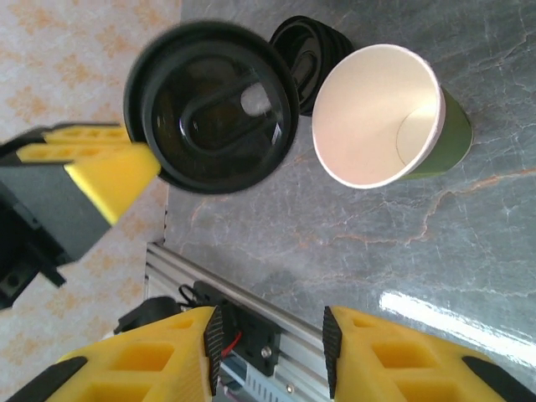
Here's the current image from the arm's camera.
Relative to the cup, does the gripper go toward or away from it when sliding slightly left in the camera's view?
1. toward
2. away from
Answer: 2.
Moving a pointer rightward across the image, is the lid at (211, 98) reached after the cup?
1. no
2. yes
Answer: 1.
